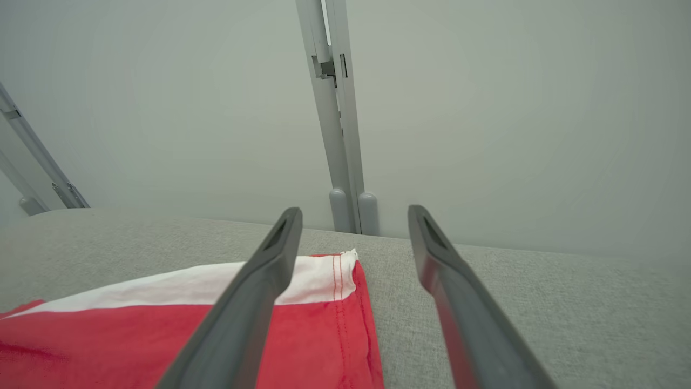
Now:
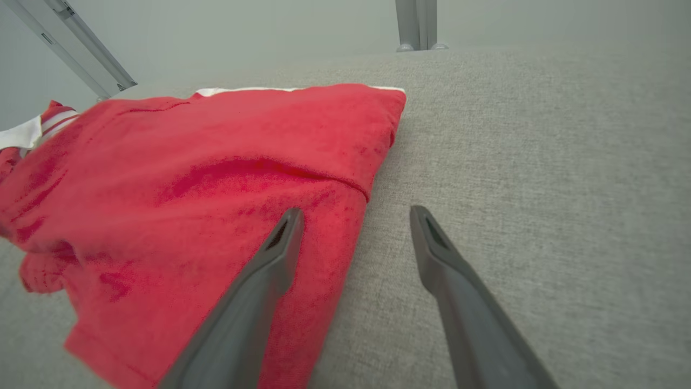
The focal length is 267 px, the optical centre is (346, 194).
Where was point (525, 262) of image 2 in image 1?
out of view
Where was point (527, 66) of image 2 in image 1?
[396, 305]
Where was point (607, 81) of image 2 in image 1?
hidden
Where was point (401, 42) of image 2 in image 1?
[334, 186]
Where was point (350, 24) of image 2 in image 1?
[287, 166]
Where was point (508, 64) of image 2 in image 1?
[379, 297]
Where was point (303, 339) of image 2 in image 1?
out of view
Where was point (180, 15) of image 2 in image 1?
[127, 136]
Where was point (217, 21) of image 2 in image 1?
[162, 146]
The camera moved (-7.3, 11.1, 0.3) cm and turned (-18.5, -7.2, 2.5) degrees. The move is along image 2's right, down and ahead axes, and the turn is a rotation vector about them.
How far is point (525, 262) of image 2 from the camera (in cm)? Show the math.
Match in image 1: out of view, so can't triangulate
Estimated depth ≈ 10.8 cm
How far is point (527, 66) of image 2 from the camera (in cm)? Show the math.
Match in image 1: (396, 305)
Lens distortion: small
With the camera's turn undone = (396, 305) rotated by (18.5, 7.2, -2.5) degrees = (430, 212)
Shift in y = 212 − 66 = 146 px
Pixels from centre = 212 − 194 = 18 px
Depth = (focal length × move down − pixels from centre × move ahead) / shift = (267 × 11.1 − 18 × 0.3) / 146 = (2963.7 − 5.4) / 146 = 2958.3 / 146 = 20.3 cm
